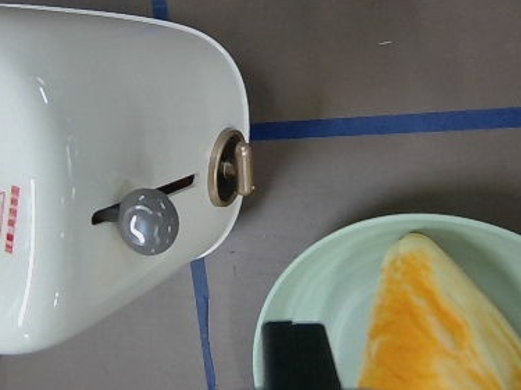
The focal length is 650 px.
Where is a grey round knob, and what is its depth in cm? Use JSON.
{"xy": [149, 215], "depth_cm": 23.8}
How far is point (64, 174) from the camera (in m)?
0.229
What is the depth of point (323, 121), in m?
0.365
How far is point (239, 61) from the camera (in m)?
0.375
